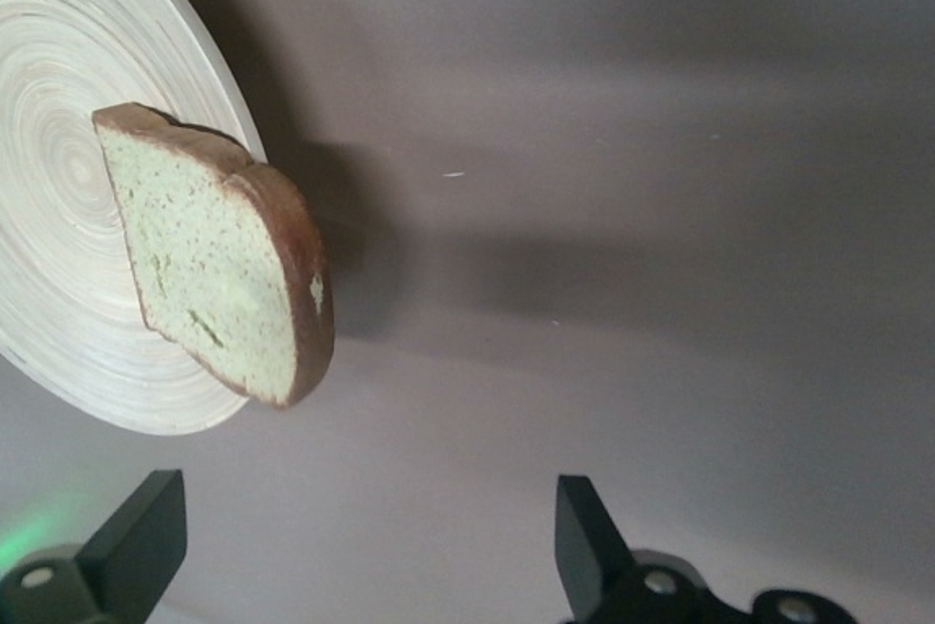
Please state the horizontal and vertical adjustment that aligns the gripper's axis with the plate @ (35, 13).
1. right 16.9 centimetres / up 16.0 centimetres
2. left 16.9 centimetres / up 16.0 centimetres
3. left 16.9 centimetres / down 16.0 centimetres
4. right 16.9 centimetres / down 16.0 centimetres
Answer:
2. left 16.9 centimetres / up 16.0 centimetres
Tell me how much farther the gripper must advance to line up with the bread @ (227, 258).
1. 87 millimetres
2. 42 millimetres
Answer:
1. 87 millimetres
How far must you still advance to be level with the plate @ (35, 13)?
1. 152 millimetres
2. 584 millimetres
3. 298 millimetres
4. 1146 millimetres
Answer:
1. 152 millimetres
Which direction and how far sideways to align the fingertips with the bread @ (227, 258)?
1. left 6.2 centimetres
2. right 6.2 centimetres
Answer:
1. left 6.2 centimetres
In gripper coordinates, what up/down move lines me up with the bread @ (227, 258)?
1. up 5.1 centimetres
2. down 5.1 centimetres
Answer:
1. up 5.1 centimetres
